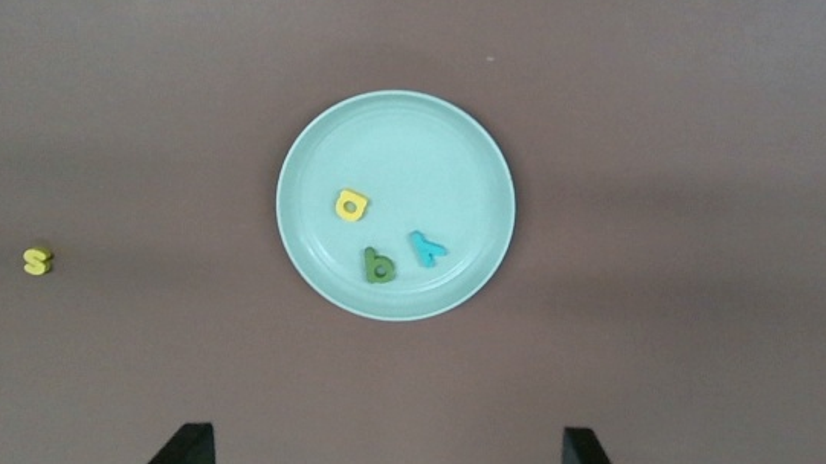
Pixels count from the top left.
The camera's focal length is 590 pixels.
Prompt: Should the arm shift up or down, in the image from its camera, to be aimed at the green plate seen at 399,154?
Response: Move the hand up.

